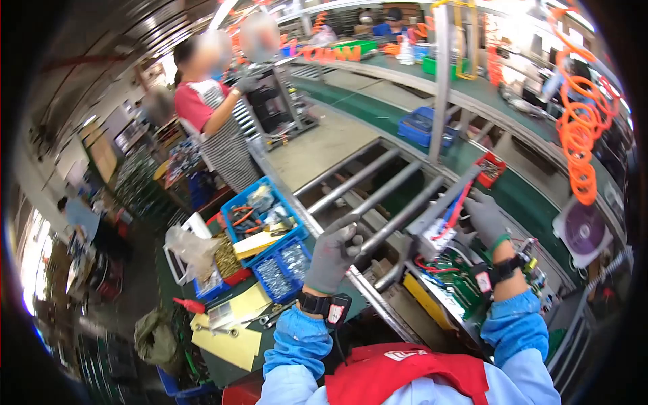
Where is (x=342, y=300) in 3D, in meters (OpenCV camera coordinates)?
(0.030, 0.182, 0.338)

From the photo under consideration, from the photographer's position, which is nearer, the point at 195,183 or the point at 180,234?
the point at 180,234

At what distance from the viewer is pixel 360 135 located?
1.196m

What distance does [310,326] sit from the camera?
0.317m

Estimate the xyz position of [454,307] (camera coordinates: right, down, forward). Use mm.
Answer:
(278, 236, 339)

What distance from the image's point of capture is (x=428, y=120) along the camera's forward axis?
38.66 inches

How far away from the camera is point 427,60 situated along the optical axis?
0.697 m

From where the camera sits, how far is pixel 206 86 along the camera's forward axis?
94.6 cm

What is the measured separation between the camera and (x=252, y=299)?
2.197 feet

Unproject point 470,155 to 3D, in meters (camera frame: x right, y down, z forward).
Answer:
(0.876, -0.263, 1.020)

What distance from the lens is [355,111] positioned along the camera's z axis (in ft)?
4.529

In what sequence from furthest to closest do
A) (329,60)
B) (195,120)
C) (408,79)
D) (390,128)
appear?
(390,128) → (329,60) → (195,120) → (408,79)

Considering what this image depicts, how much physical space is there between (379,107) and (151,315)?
2.100 m

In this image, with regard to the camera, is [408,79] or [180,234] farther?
[408,79]

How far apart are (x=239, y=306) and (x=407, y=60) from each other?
1357 mm

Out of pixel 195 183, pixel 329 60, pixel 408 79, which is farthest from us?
pixel 195 183

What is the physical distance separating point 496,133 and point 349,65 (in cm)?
165.3

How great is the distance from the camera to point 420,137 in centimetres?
101.8

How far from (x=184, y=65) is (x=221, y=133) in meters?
0.512

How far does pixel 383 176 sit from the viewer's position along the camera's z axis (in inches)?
77.65

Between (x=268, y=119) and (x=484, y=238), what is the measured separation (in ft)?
4.155

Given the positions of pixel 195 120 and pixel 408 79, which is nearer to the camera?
pixel 408 79

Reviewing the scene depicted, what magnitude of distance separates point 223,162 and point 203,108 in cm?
42.0
